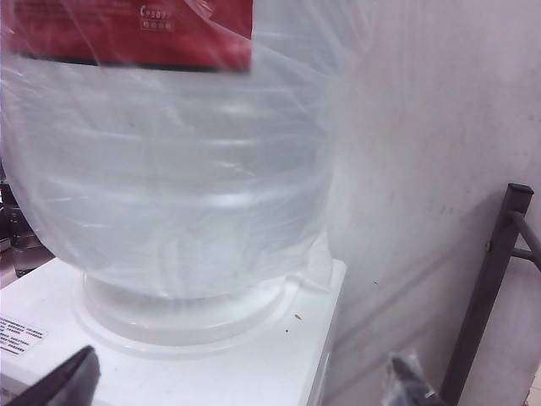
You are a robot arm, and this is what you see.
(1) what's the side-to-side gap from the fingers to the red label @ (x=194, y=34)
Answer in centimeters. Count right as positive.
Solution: -3.5
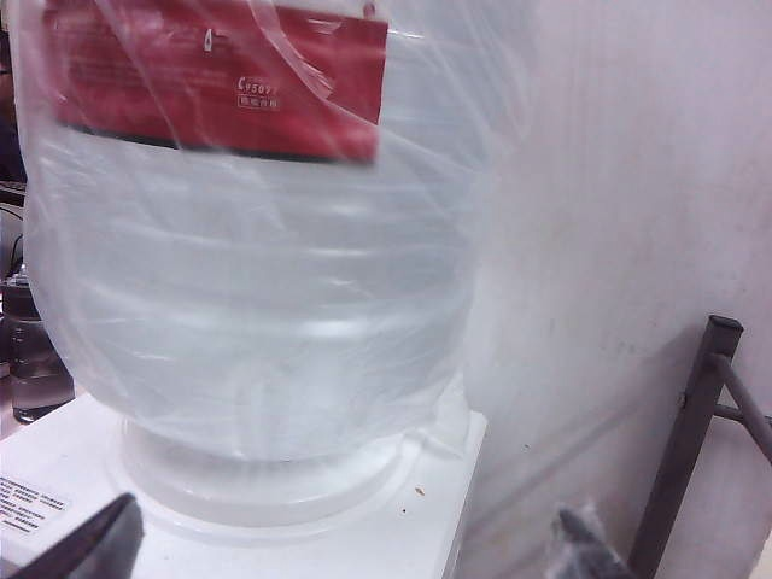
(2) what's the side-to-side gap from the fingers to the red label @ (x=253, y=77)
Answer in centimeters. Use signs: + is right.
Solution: -4.7
